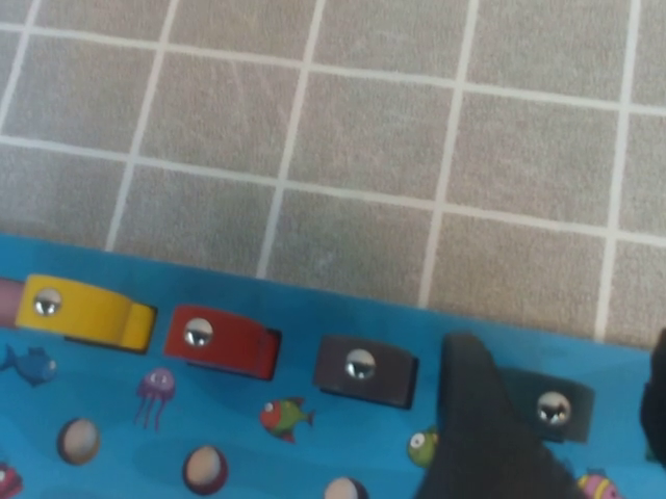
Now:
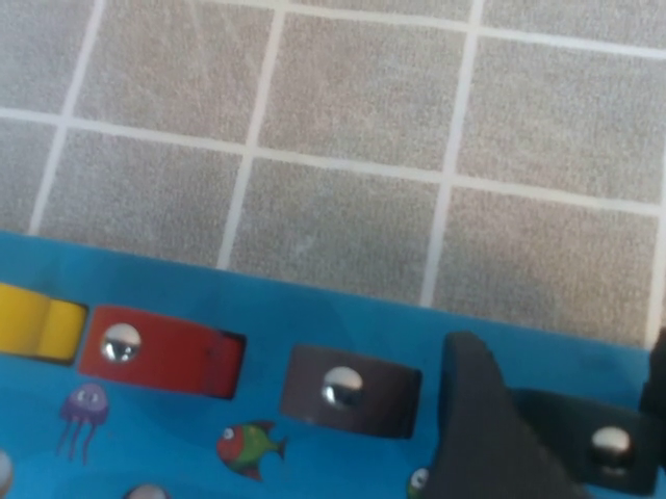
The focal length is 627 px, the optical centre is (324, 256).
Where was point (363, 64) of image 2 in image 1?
[371, 113]
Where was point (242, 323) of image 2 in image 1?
[279, 321]
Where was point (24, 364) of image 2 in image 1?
[108, 352]
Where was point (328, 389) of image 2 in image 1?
[349, 365]
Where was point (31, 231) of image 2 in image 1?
[107, 248]
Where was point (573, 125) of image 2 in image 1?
[539, 163]
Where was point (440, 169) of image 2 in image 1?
[433, 199]
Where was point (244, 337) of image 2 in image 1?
[280, 332]
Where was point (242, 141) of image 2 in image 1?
[275, 176]
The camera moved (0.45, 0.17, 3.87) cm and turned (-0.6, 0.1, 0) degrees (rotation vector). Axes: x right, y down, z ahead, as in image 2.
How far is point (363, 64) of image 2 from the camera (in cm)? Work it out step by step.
Match in image 1: (371, 113)
Lens distortion: small
With the camera's turn undone = (371, 113) rotated by (0.6, -0.1, 0) degrees = (370, 106)
Parallax in y = 106 - 64 = 42 px
Pixels from centre = 106 - 256 = -150 px
Depth = (focal length * move down - pixels from centre * move ahead) / parallax = (627 * 0.17 - (-150) * 3.87) / 42 = (106.59 - (-580.5)) / 42 = 687.09 / 42 = 16.4 cm
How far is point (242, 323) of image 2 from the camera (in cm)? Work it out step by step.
Match in image 1: (279, 321)
Lens distortion: small
With the camera's turn undone = (279, 321) rotated by (0.6, -0.1, 0) degrees = (278, 314)
Parallax in x = 278 - 242 = 36 px
Pixels from centre = 278 - 324 = -46 px
Depth = (focal length * move right - pixels from centre * move ahead) / parallax = (627 * 0.45 - (-46) * 3.87) / 36 = (282.15 - (-178.02)) / 36 = 460.17 / 36 = 12.8 cm
